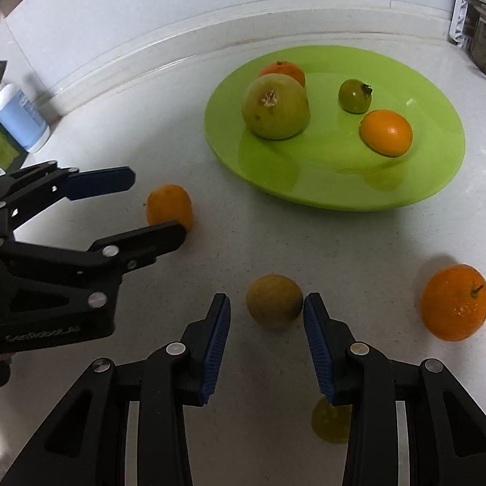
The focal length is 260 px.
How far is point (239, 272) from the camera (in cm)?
15.0
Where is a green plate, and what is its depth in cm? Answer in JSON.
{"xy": [324, 166], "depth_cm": 16.6}
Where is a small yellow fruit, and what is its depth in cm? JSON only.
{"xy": [273, 297], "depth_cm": 11.5}
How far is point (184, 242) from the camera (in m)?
0.164
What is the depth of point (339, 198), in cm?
14.1
